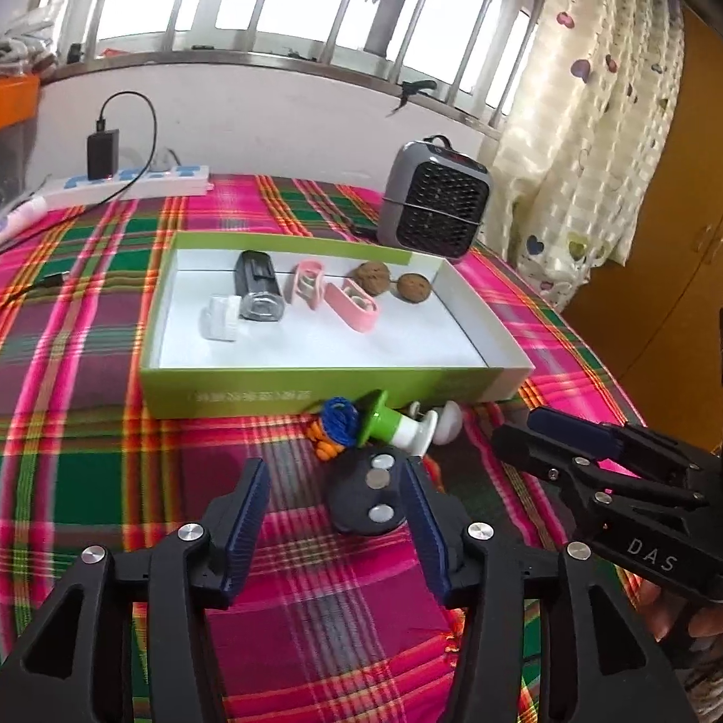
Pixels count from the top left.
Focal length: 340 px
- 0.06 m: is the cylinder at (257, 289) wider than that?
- no
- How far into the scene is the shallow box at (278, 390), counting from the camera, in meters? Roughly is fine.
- About 0.16 m from the camera.
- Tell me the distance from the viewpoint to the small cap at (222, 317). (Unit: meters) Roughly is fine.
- 0.18 m, roughly.
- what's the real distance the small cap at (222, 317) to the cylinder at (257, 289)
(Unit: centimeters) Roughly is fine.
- Estimated: 4 cm.
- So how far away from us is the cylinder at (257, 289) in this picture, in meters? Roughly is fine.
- 0.21 m from the camera.
